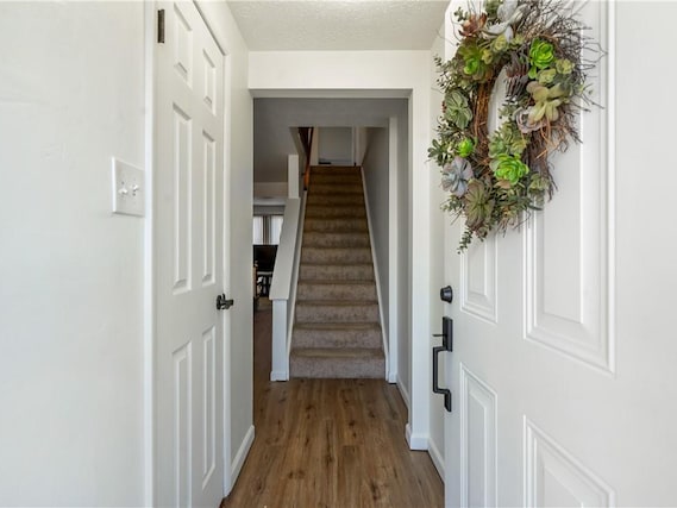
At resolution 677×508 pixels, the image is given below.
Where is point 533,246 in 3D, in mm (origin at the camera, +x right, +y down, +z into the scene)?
(387, -14, 719)

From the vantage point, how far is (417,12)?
5.60 ft

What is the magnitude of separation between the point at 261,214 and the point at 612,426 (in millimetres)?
10994

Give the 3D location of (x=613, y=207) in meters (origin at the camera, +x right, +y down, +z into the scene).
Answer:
(0.40, -0.07, 0.53)

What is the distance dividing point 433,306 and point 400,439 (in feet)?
2.85

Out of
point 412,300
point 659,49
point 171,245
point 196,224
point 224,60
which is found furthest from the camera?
point 412,300

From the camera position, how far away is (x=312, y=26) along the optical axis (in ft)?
5.98

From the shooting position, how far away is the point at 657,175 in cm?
46

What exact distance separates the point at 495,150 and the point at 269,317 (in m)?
5.97

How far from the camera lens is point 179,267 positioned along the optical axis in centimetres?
120

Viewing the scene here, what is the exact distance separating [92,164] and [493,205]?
2.83ft

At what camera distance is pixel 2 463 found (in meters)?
0.55

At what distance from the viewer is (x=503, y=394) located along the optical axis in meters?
0.82

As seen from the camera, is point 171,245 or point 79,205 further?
point 171,245

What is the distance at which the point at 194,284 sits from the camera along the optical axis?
1.33 m

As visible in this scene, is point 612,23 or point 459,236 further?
point 459,236

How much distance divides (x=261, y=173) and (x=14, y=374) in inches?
204

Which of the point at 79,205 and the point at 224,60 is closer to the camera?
the point at 79,205

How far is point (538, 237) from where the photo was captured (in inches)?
27.8

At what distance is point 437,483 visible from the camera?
1820mm

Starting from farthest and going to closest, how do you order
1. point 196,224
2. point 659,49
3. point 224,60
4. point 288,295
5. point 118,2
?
1. point 288,295
2. point 224,60
3. point 196,224
4. point 118,2
5. point 659,49

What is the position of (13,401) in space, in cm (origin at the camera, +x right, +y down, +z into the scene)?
(-52, 24, 57)

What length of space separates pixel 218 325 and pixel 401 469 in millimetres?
1251
